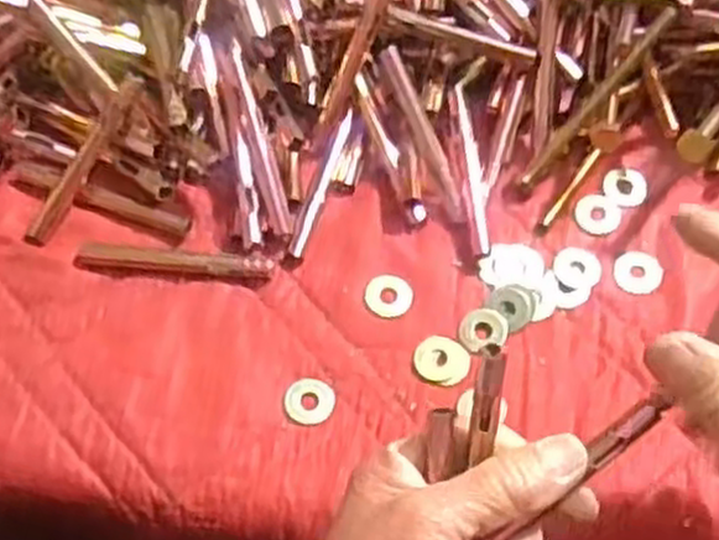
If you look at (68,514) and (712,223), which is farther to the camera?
(68,514)

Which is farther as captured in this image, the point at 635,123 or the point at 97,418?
the point at 635,123

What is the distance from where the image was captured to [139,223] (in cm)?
45.0

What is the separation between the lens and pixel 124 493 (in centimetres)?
39.4

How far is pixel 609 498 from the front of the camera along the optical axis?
1.265 feet

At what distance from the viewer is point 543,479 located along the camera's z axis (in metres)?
0.296

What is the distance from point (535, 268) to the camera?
0.441 meters

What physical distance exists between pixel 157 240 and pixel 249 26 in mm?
110

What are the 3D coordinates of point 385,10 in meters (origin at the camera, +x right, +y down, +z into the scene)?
(0.013, -0.122, 0.456)

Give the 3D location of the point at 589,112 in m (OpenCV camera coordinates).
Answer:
(0.110, -0.075, 0.452)

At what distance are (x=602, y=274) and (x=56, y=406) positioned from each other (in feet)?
0.838

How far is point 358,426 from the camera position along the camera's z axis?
0.407 m

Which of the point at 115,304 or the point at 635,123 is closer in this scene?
the point at 115,304

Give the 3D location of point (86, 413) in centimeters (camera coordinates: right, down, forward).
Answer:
(-11.8, 6.2, 40.4)

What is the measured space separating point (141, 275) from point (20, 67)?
0.407 ft

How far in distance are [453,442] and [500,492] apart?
0.031m

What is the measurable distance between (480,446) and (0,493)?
0.686 ft

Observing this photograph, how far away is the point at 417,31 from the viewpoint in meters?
0.464

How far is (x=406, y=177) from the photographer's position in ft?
1.484

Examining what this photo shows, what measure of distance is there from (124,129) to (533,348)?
217 millimetres

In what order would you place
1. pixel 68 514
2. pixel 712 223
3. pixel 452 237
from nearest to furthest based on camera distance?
1. pixel 712 223
2. pixel 68 514
3. pixel 452 237

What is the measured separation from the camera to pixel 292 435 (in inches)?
15.89

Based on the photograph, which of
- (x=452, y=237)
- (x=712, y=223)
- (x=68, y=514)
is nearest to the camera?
(x=712, y=223)
